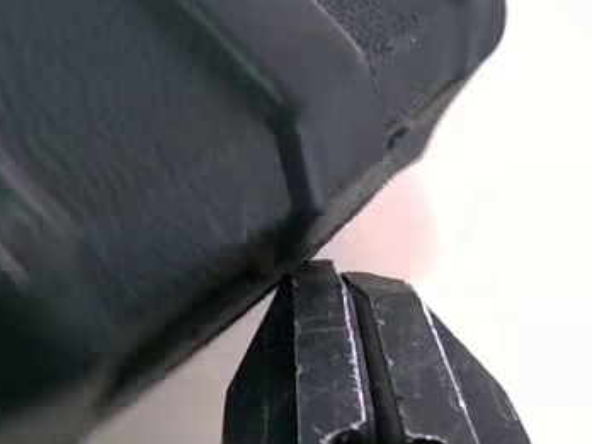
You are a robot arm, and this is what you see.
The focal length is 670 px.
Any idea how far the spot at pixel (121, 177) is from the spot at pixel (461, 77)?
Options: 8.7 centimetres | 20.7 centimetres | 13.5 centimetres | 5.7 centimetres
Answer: 5.7 centimetres
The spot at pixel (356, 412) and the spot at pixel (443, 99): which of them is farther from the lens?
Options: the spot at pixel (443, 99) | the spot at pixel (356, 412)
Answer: the spot at pixel (443, 99)
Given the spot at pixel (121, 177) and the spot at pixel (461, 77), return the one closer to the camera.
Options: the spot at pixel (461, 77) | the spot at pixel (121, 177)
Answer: the spot at pixel (121, 177)
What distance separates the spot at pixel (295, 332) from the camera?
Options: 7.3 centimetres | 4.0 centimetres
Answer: 7.3 centimetres
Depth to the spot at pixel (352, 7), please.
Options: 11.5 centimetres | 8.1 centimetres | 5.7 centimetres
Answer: 8.1 centimetres
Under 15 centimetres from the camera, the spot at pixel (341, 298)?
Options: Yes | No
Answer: Yes
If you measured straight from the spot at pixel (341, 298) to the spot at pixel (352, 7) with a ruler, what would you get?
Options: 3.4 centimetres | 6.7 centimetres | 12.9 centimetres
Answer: 3.4 centimetres
